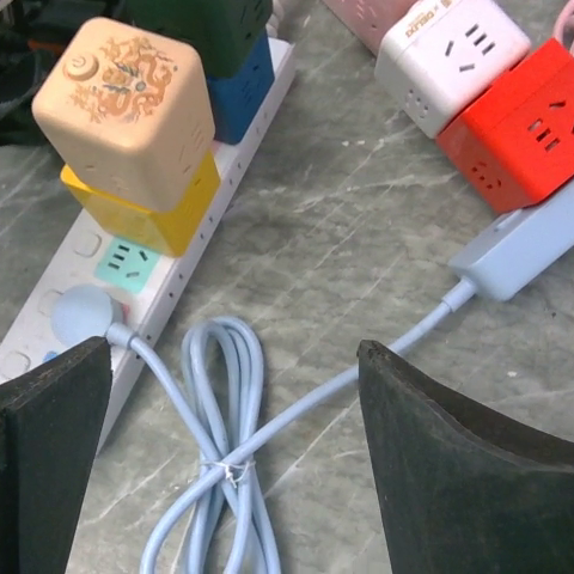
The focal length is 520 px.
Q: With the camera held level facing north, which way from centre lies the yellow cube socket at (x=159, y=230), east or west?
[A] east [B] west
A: [B] west
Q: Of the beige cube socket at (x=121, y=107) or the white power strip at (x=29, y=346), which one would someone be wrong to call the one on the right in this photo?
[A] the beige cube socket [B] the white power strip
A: [B] the white power strip
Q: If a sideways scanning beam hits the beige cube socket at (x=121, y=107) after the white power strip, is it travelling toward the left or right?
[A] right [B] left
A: [A] right
